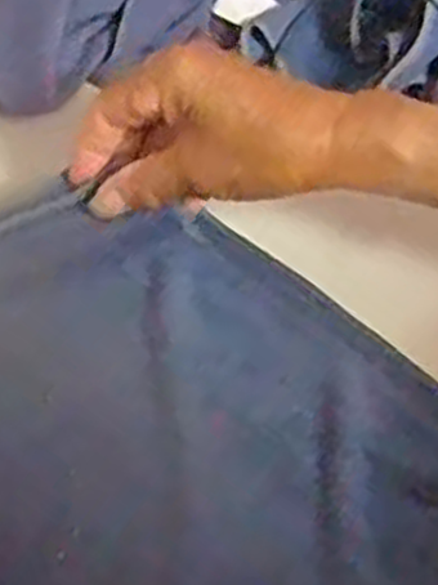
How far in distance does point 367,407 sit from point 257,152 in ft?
0.37

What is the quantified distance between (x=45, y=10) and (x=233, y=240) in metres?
0.17

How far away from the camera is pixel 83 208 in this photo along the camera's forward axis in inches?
17.46

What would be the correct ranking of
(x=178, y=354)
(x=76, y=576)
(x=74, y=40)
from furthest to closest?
1. (x=74, y=40)
2. (x=178, y=354)
3. (x=76, y=576)

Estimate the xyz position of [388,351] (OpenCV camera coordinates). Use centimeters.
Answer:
(7.3, 2.5, 42.6)

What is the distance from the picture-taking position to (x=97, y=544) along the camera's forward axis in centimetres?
38.4

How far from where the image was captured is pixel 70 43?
0.53 meters

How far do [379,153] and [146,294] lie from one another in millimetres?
123

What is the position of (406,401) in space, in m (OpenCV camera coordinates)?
(0.077, 0.044, 0.408)

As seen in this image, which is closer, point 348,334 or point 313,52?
point 348,334

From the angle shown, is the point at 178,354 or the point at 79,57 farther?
the point at 79,57

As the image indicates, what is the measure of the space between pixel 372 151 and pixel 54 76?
0.21 meters

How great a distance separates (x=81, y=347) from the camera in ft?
1.38

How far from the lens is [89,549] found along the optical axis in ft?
1.26

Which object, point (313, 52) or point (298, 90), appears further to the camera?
point (313, 52)

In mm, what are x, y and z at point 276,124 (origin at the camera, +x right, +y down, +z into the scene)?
(23, -68, 394)

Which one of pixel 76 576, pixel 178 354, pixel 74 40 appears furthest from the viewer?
pixel 74 40

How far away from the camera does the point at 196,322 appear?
43.4 cm

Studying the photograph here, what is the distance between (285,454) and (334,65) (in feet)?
0.80

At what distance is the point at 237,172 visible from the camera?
40.3 centimetres

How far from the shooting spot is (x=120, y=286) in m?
0.44

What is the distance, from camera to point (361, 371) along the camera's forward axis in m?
0.42

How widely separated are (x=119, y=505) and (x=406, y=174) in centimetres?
17.1
